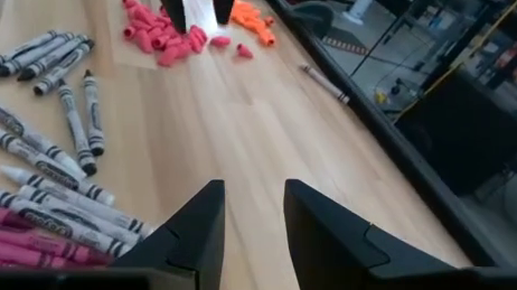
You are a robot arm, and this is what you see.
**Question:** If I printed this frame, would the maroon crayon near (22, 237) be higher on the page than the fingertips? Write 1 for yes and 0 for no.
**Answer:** 0.

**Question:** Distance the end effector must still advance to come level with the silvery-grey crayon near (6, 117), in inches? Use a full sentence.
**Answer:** The gripper's remaining advance to be level with the silvery-grey crayon near (6, 117) is 4.5 inches.

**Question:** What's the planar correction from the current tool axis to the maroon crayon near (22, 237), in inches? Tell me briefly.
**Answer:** The gripper should go 4.2 inches left and 2.1 inches down.

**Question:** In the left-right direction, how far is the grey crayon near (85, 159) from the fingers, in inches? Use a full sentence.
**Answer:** The arm's lateral step to align the jaws with the grey crayon near (85, 159) is 3.8 inches left.

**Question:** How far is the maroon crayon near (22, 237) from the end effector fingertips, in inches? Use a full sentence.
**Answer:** Right now, the maroon crayon near (22, 237) is 5.1 inches from the gripper tips.

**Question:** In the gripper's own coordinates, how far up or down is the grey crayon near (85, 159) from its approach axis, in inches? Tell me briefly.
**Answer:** Move the gripper 1.6 inches down.

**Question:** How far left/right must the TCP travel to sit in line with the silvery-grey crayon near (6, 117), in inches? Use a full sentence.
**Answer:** The lateral shift required before the jaws line up with the silvery-grey crayon near (6, 117) is 5.7 inches left.

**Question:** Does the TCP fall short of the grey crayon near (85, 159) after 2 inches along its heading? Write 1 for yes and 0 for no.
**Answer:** 1

